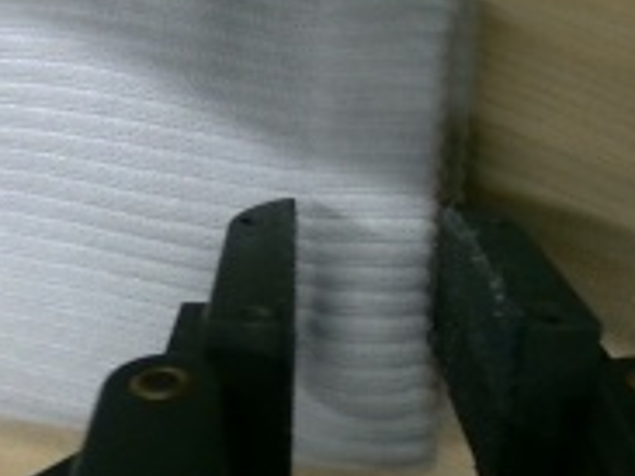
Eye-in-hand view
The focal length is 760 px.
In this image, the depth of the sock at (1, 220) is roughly 10.9 cm.
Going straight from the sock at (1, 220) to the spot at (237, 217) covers 3.8 cm.
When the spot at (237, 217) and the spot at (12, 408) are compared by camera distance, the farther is the spot at (12, 408).
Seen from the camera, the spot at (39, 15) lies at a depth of 11.0 cm.
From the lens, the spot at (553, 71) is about 12.6 cm away.
